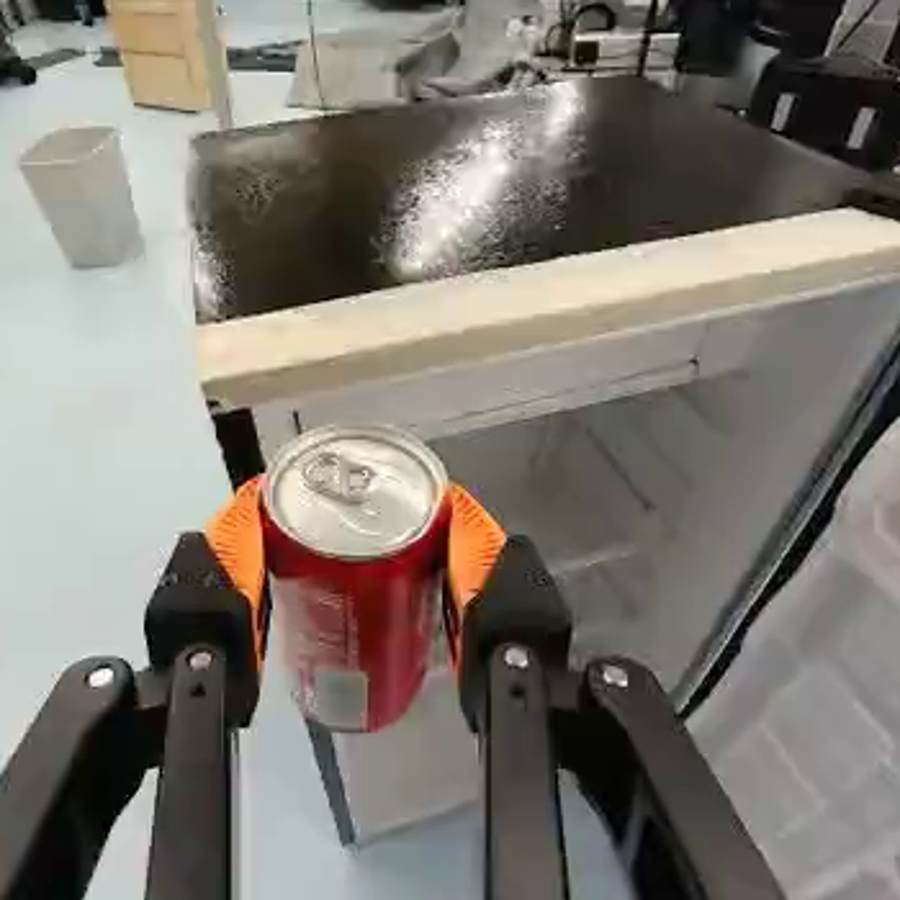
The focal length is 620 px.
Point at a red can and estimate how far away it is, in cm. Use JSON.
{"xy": [353, 497], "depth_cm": 18.1}
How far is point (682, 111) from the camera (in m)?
0.54
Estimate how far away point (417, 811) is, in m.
0.82
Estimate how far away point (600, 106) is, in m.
0.56
